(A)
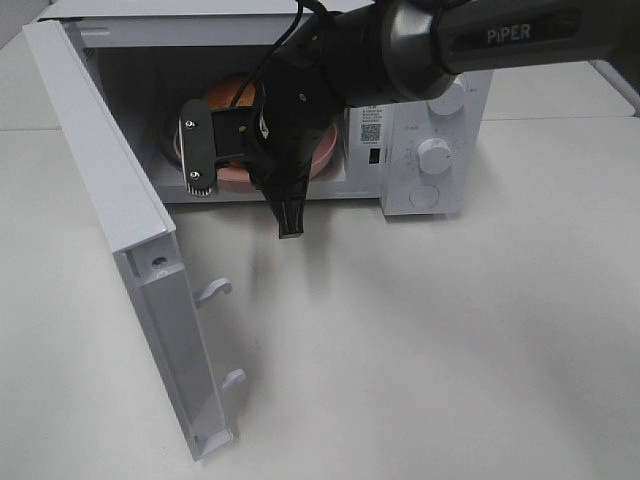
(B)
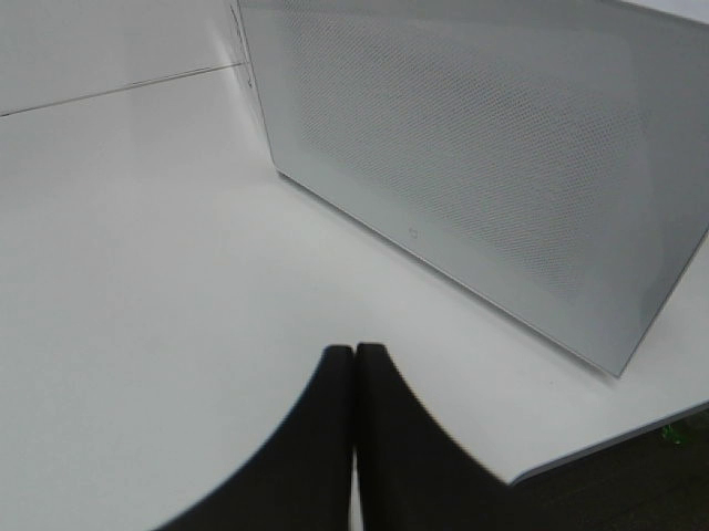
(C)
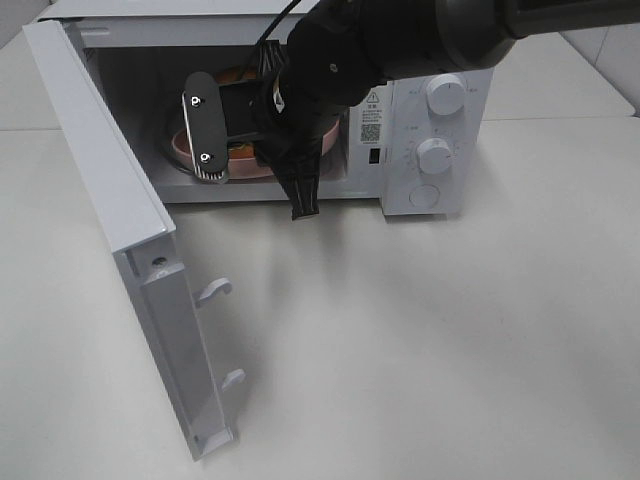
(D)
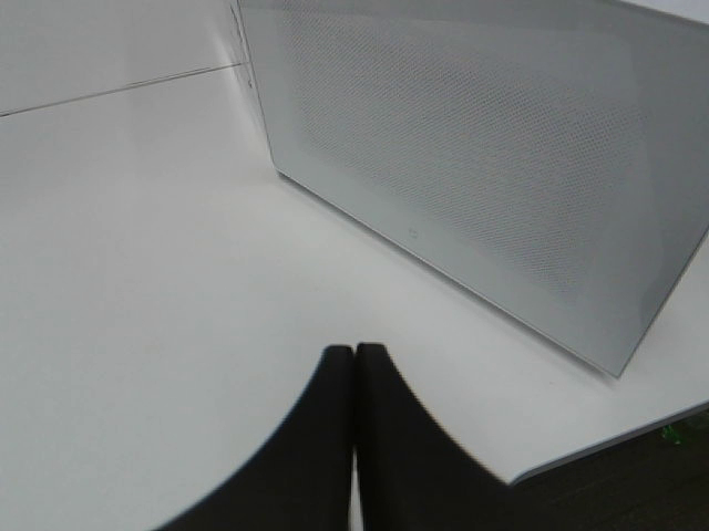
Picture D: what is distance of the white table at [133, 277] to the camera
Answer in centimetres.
47.6 cm

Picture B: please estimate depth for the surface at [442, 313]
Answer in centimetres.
42.5 cm

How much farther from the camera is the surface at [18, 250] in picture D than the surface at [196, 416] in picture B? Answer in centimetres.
12.7 cm

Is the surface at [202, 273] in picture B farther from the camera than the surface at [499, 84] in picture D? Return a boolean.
true

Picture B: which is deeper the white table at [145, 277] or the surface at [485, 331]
the white table at [145, 277]

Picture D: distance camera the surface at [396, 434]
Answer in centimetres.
8.1 cm

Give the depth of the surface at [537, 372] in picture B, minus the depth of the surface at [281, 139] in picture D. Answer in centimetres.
-11.8 cm

